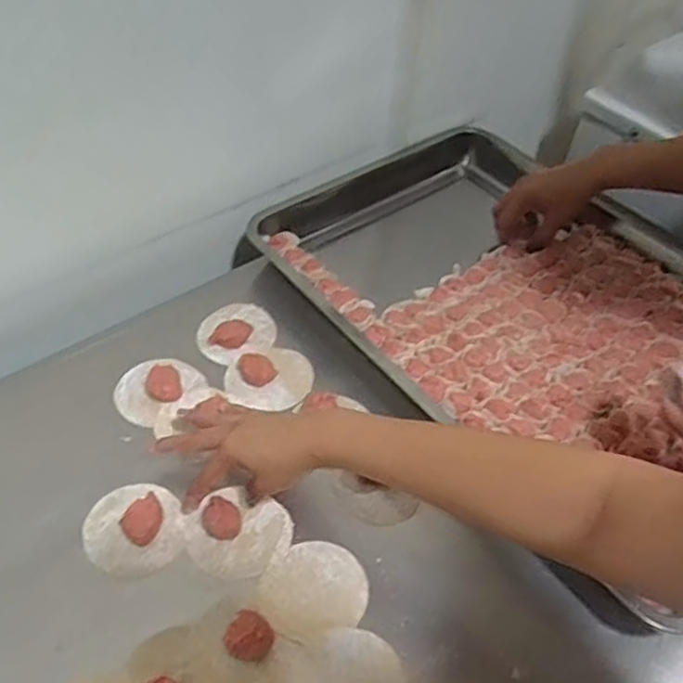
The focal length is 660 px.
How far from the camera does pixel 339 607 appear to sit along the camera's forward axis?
52.5 cm

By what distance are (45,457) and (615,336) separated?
0.68m

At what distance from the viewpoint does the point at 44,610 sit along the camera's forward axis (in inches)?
31.50

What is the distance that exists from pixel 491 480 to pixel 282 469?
170 mm

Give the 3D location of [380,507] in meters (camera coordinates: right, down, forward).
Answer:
(0.034, 0.145, 0.577)

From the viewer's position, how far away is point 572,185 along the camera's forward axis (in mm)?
800

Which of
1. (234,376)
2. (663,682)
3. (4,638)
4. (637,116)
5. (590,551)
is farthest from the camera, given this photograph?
(637,116)

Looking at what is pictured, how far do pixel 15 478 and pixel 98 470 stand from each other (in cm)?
9.5

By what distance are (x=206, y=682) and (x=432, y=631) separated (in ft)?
0.58

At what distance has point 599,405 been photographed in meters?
0.63

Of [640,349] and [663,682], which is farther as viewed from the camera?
[640,349]

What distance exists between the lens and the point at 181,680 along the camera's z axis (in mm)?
481

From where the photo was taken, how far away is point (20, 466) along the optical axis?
2.640 ft

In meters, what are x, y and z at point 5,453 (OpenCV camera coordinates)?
(-0.406, 0.135, 0.799)

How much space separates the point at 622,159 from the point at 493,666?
557mm

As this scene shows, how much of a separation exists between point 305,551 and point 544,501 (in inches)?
9.44

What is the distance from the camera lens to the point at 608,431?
61.3 cm

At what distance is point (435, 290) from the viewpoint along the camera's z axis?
72.1 cm

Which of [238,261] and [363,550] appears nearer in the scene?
[363,550]

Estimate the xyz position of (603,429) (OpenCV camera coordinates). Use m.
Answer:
(0.244, 0.082, 0.616)

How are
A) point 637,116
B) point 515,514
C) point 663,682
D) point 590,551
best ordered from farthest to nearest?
point 637,116 → point 663,682 → point 515,514 → point 590,551

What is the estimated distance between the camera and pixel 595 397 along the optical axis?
0.64 m
